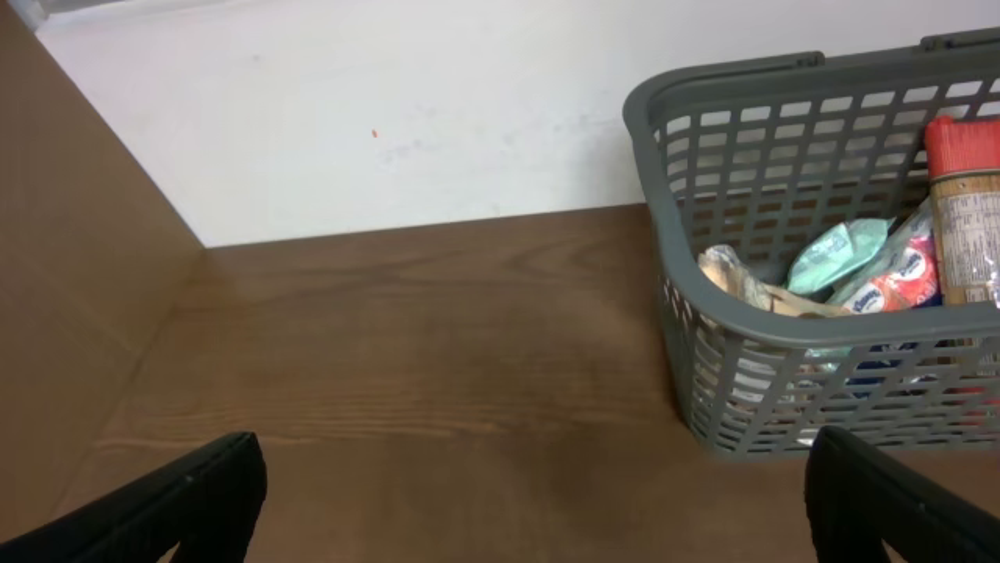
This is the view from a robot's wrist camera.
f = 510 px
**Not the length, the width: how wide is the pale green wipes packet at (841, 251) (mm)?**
Best guess: 47 mm.

